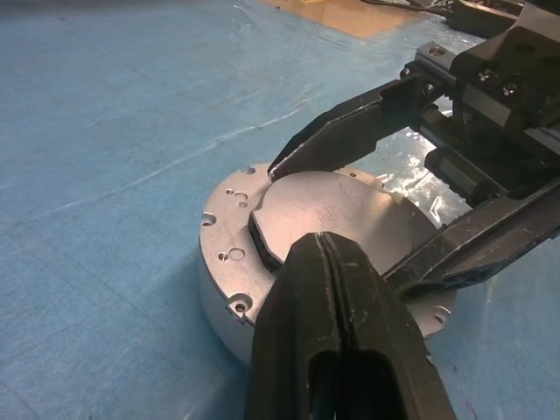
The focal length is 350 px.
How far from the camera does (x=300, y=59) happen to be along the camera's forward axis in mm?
360

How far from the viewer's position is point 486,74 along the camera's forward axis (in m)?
0.12

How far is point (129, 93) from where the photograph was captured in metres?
0.25

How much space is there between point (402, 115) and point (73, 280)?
151 millimetres

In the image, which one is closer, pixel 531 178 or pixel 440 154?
pixel 531 178

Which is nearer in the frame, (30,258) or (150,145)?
(30,258)

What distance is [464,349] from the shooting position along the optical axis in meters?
0.14

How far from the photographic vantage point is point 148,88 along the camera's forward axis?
0.852ft

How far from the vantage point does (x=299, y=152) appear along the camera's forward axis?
5.17 inches

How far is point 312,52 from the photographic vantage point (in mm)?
380

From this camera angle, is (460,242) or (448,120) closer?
(460,242)

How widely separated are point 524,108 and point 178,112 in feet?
0.66

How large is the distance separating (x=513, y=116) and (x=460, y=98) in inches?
0.92

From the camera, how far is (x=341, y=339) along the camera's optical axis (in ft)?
0.20

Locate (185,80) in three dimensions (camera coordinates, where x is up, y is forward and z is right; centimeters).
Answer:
(11.3, 28.0, -8.0)

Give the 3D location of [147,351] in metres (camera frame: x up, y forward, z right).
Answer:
(-0.046, 0.116, -0.046)

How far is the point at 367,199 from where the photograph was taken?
0.430ft

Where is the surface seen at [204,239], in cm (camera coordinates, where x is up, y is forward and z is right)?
(-0.7, 11.0, -2.5)

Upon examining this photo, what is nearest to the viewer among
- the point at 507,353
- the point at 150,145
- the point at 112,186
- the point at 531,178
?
the point at 531,178

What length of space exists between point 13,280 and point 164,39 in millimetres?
298

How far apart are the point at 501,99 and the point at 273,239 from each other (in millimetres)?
90

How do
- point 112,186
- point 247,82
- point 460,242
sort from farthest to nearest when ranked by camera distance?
1. point 247,82
2. point 112,186
3. point 460,242

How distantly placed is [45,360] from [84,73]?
0.23m
